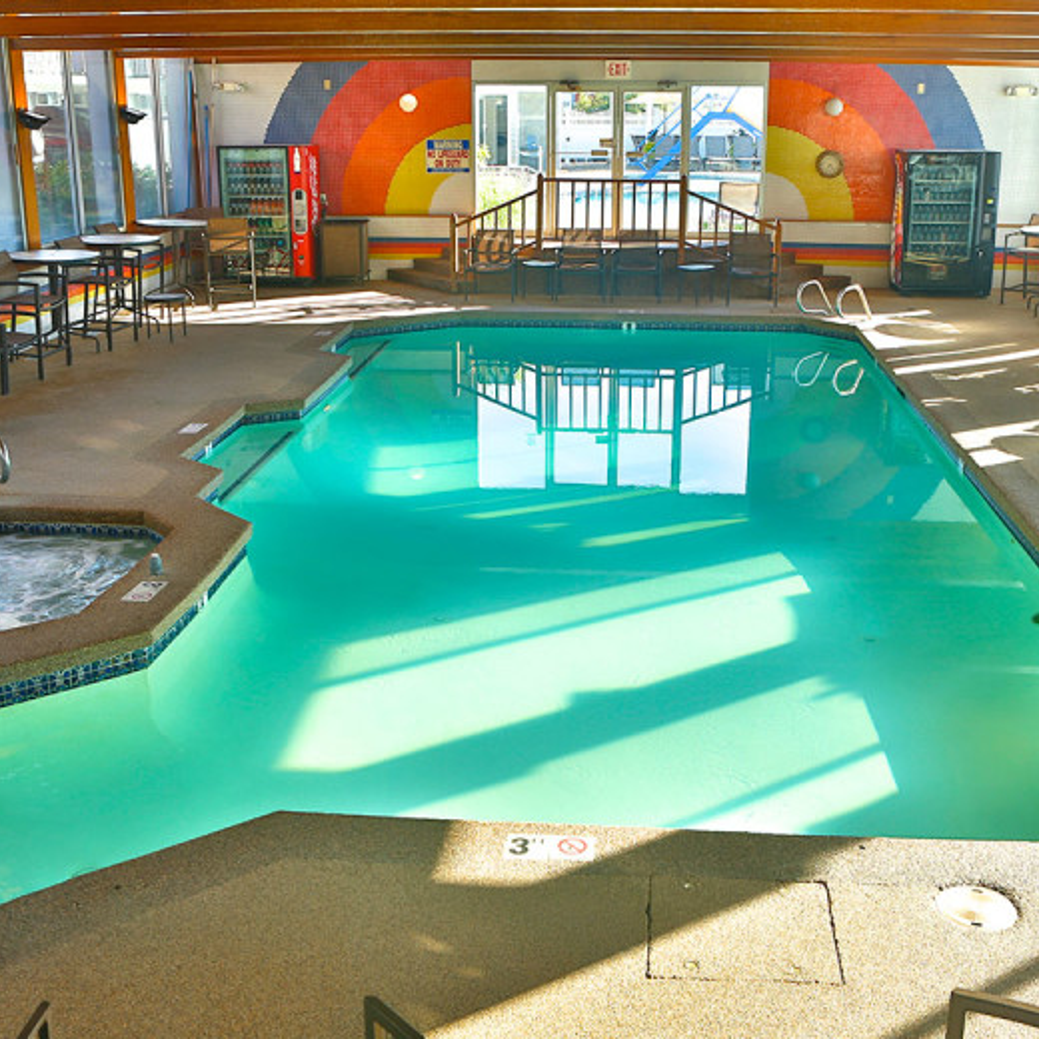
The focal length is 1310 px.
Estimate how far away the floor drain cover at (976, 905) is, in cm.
330.3
